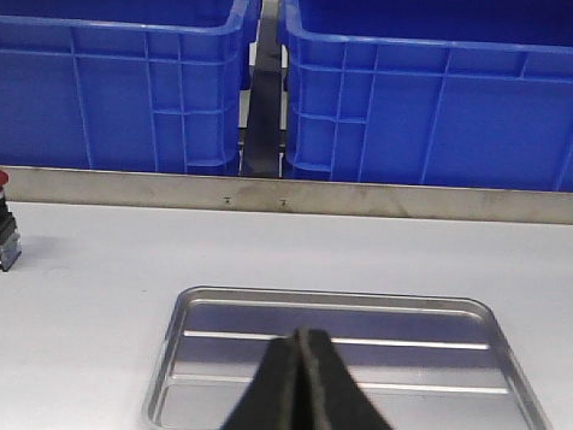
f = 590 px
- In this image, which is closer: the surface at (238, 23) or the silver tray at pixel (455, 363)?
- The silver tray at pixel (455, 363).
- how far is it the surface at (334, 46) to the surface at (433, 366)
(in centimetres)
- roughly 26 centimetres
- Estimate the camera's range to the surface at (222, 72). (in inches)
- Estimated at 20 inches.
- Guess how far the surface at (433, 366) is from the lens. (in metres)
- Roughly 0.38 metres from the viewpoint.
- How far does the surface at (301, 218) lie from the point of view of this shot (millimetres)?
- About 559 millimetres from the camera.
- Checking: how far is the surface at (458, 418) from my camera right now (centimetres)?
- 34 centimetres from the camera.
